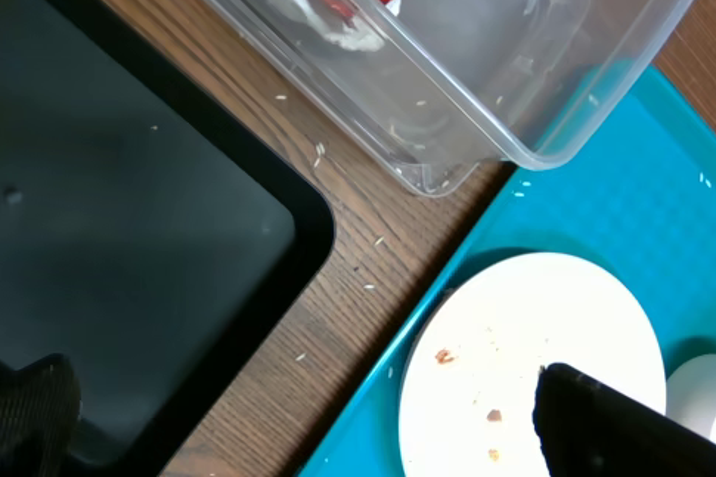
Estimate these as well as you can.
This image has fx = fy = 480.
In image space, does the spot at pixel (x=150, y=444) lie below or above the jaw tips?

The spot at pixel (x=150, y=444) appears below the jaw tips in the photo.

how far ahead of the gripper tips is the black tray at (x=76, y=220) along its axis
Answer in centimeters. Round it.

14 cm.

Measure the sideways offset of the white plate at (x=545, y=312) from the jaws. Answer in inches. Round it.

Close to 6 in to the right.

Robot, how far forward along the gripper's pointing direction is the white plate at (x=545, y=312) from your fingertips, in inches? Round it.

7 in.

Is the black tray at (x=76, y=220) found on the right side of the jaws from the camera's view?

No.

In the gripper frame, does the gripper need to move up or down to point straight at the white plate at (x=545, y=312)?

Move the gripper down.

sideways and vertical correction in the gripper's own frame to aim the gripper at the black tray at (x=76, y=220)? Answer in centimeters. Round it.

Move 12 cm to the left and 4 cm down.

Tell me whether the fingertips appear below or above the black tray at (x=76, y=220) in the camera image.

The fingertips appear below the black tray at (x=76, y=220) in the camera image.

